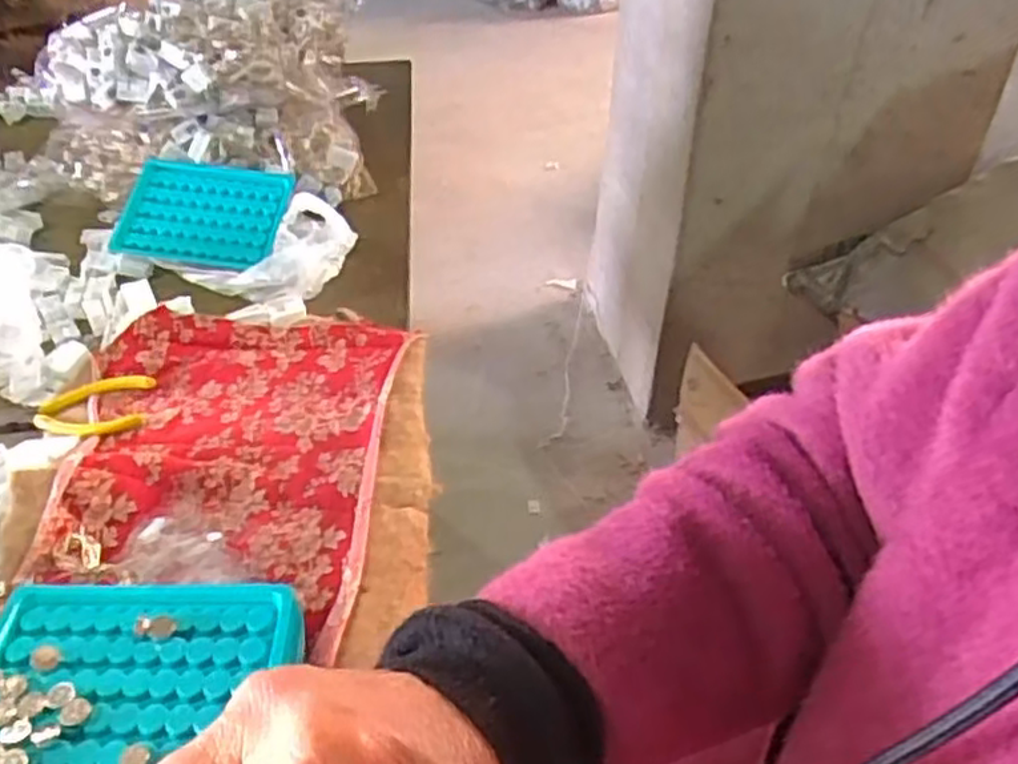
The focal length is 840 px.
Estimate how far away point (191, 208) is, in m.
0.673
